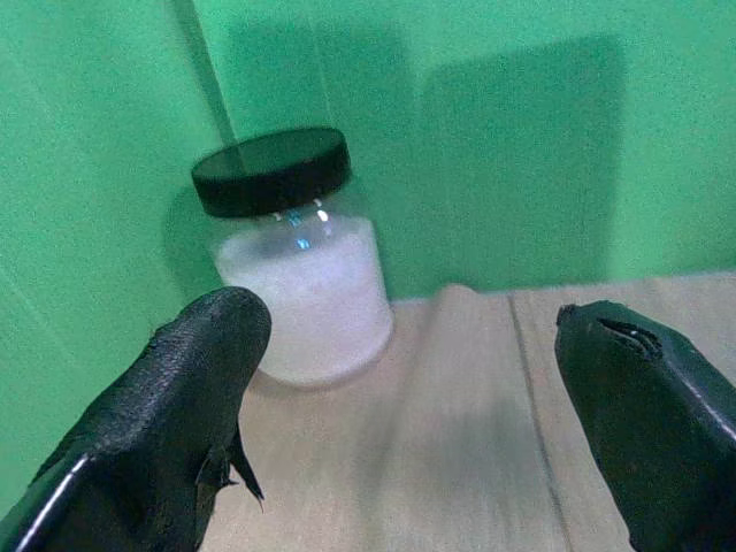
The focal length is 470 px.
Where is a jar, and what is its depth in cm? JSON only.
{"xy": [292, 240], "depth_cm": 28.4}
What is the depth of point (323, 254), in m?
0.293
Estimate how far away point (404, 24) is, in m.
0.297
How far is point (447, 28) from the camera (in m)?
0.293
